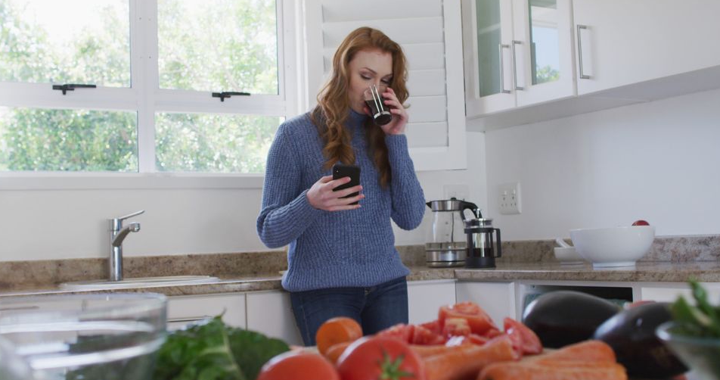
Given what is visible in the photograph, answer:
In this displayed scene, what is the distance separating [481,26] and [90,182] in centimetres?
160

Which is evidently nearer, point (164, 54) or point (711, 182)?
point (711, 182)

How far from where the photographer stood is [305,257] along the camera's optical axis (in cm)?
237

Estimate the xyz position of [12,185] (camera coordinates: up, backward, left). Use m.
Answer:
(0.01, -2.86, 1.23)

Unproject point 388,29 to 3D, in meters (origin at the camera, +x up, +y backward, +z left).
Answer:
(0.60, -3.02, -0.11)

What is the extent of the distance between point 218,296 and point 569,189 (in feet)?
4.81

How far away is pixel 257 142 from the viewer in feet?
10.9

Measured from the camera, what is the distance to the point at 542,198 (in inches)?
128

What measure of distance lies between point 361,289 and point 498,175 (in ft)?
4.28

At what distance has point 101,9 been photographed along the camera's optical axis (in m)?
3.13

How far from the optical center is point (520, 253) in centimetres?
332

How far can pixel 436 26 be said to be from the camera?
3.06m

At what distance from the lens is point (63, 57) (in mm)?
3056

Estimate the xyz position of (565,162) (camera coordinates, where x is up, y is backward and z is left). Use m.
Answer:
(0.11, -3.15, -0.81)

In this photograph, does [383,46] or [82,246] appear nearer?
[383,46]

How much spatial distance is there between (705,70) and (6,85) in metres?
2.38

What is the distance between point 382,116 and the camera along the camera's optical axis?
2.34 meters

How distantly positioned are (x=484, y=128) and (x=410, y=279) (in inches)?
41.5

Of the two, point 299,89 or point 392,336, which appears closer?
point 392,336

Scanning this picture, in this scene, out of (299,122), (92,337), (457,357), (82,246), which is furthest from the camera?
(82,246)

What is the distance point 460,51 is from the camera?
3083mm

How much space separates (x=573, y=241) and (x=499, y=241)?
473mm

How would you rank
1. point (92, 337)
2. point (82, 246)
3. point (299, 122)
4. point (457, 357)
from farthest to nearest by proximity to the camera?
point (82, 246) → point (299, 122) → point (457, 357) → point (92, 337)
